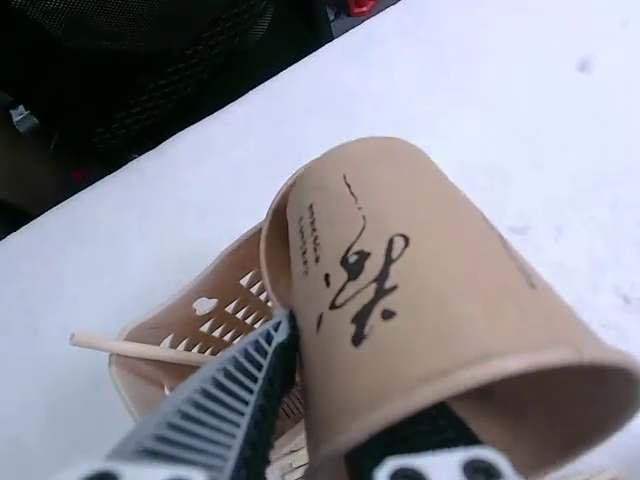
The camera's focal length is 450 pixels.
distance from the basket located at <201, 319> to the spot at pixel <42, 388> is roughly 9.0 inches
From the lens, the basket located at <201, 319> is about 8.5 inches away.
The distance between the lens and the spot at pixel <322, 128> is 15.3 inches.
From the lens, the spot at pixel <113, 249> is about 15.2 inches away.
